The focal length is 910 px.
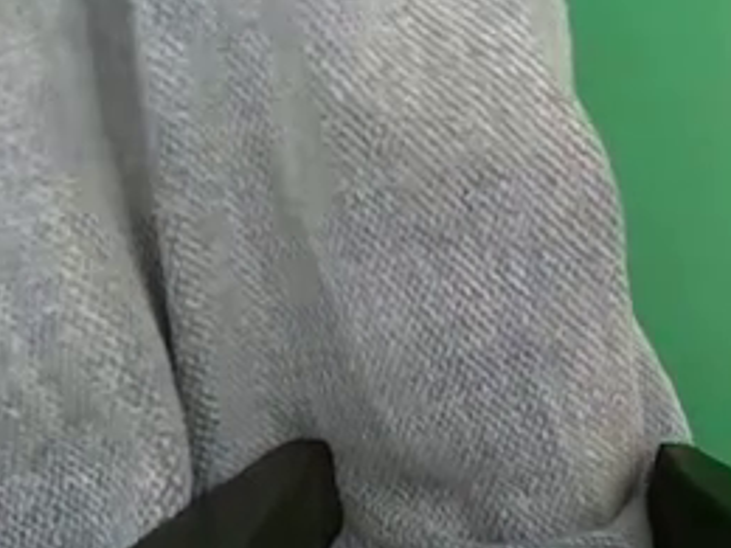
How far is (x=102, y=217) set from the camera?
0.115 meters

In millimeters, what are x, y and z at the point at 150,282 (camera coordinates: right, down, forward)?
(-28, 1, 117)

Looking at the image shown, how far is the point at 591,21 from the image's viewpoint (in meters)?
0.144

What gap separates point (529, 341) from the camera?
99mm

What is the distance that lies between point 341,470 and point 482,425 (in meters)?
0.018

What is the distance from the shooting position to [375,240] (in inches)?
3.97

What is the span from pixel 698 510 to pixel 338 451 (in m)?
0.041

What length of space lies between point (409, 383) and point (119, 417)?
3.7 centimetres

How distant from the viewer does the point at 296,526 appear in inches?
3.53

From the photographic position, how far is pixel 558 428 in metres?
0.099

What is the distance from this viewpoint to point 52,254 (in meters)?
0.112

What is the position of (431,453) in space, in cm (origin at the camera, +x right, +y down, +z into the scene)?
(0.7, 2.0, 10.0)

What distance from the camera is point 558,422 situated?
99mm

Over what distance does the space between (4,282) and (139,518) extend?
33 mm

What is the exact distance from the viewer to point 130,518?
109 mm

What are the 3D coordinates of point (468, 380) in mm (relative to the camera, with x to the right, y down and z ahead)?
(11, 12, 99)

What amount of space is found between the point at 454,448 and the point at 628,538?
0.86 inches
